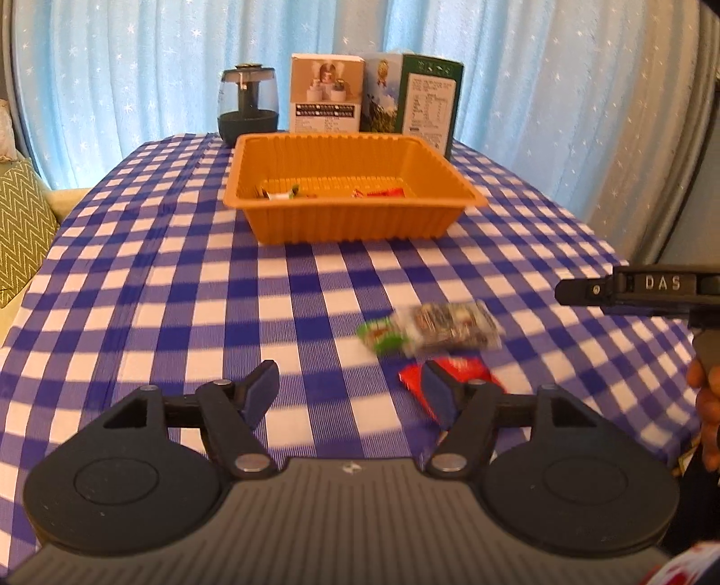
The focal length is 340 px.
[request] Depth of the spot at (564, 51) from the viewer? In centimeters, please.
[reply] That's 64 centimeters.
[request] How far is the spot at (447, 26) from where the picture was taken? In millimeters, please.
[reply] The depth is 643 millimeters.
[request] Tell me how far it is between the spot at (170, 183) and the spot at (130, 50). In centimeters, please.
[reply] 69 centimeters
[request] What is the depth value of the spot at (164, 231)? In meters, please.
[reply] Around 0.35 meters.
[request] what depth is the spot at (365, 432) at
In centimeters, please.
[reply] Somewhere near 20 centimeters.
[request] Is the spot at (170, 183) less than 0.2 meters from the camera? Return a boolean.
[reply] False
